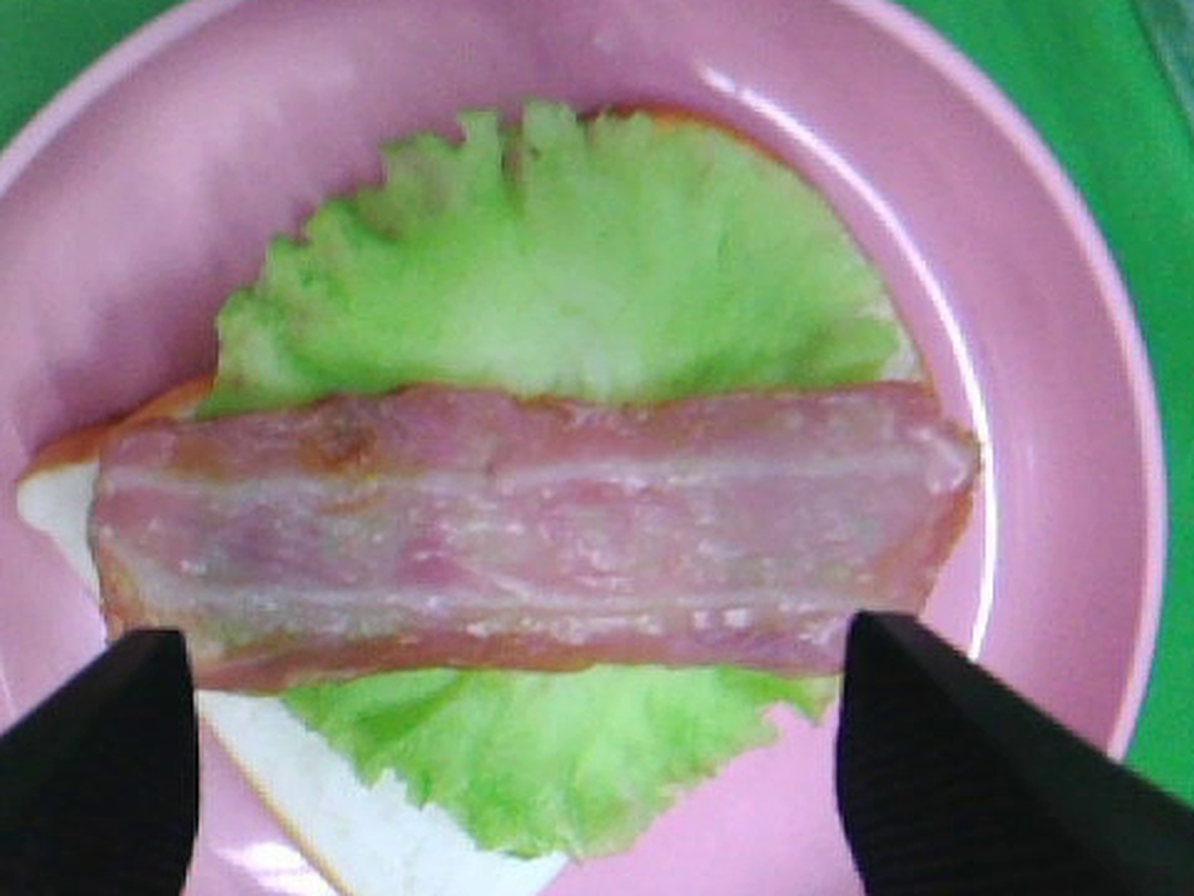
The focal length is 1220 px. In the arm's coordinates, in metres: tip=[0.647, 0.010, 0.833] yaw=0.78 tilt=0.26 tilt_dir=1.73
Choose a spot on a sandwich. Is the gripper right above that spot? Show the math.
Sandwich: at (542, 477)
Where the gripper would land: (435, 526)
Error right in the image ~ 0.016 m
Error up in the image ~ 0.006 m
Image right, in the arm's axes = (cos(yaw), sin(yaw)) = (cos(0.78), sin(0.78)) = (0.711, 0.703)
Image up, in the arm's axes = (-sin(yaw), cos(yaw)) = (-0.703, 0.711)
Move = error right * image right + error up * image up = 0.016 * (0.711, 0.703) + 0.006 * (-0.703, 0.711) = (0.007, 0.016) m
Target = tip + move = (0.647, 0.010) + (0.007, 0.016) = (0.654, 0.026) m
Distance to move = sqrt(0.007**2 + 0.016**2) = 0.017 m
Lined up (within 0.02 m)? 0.017 < 0.02, so yes
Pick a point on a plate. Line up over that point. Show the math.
Plate: at (73, 284)
Where the gripper would land: (435, 526)
Error right in the image ~ -0.055 m
Error up in the image ~ 0.034 m
Image right, in the arm's axes = (cos(yaw), sin(yaw)) = (cos(0.78), sin(0.78)) = (0.711, 0.703)
Image up, in the arm's axes = (-sin(yaw), cos(yaw)) = (-0.703, 0.711)
Move = error right * image right + error up * image up = -0.055 * (0.711, 0.703) + 0.034 * (-0.703, 0.711) = (-0.063, -0.014) m
Target = tip + move = (0.647, 0.010) + (-0.063, -0.014) = (0.584, -0.004) m
Distance to move = sqrt((-0.063)**2 + (-0.014)**2) = 0.065 m
Lined up before moving (within 0.02 m)? 0.065 >= 0.02, so no
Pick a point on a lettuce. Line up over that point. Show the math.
Lettuce: at (619, 254)
Where the gripper would land: (435, 526)
Error right in the image ~ 0.028 m
Error up in the image ~ 0.041 m
Image right, in the arm's axes = (cos(yaw), sin(yaw)) = (cos(0.78), sin(0.78)) = (0.711, 0.703)
Image up, in the arm's axes = (-sin(yaw), cos(yaw)) = (-0.703, 0.711)
Move = error right * image right + error up * image up = 0.028 * (0.711, 0.703) + 0.041 * (-0.703, 0.711) = (-0.009, 0.049) m
Target = tip + move = (0.647, 0.010) + (-0.009, 0.049) = (0.638, 0.059) m
Distance to move = sqrt((-0.009)**2 + 0.049**2) = 0.050 m
Lined up before moving (within 0.02 m)? 0.050 >= 0.02, so no
